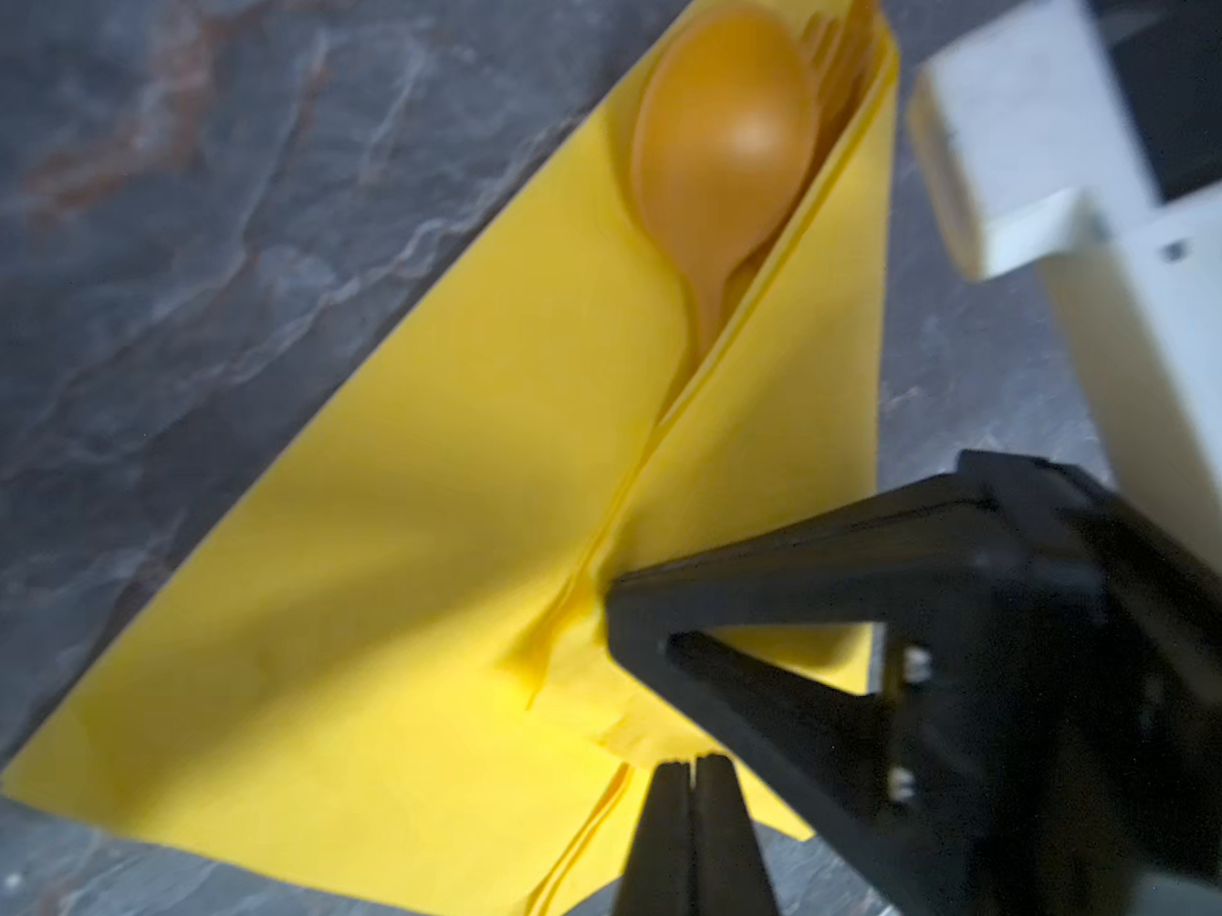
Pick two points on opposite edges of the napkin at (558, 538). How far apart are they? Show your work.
True size: about 18.1 cm
Edges: (263, 873), (891, 163)
Size in pixels = sqrt((891 - 263)^2 + (873 - 163)^2) = 948 px
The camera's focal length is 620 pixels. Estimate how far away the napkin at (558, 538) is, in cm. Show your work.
Depth = focal length * true size / size in pixels = 620 * 18.1 / 948 = 11.8 cm
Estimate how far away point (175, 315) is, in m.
0.089
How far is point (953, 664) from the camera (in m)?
0.094
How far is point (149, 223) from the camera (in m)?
0.086
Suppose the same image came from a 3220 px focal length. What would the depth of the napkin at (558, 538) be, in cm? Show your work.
Depth = focal length * true size / size in pixels = 3220 * 18.1 / 948 = 61.5 cm
